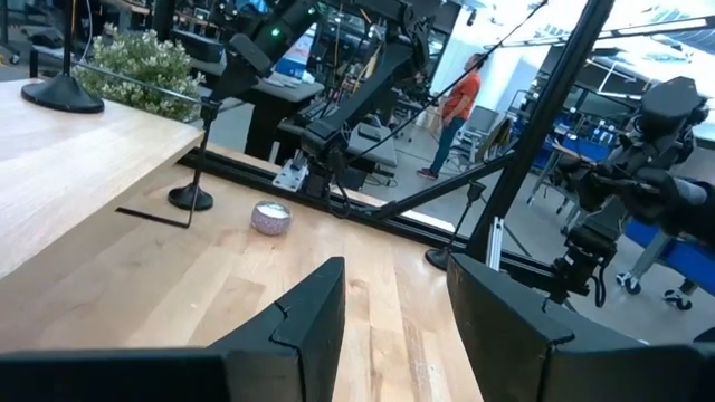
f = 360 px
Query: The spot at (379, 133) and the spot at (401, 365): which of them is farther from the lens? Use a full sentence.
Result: When the spot at (379, 133) and the spot at (401, 365) are compared by camera distance, the farther is the spot at (379, 133).
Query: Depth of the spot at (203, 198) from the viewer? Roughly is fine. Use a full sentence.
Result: The spot at (203, 198) lies at roughly 591 mm from the camera.
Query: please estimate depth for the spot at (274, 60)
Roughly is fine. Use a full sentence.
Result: From where the picture was taken, the spot at (274, 60) is about 526 mm away.
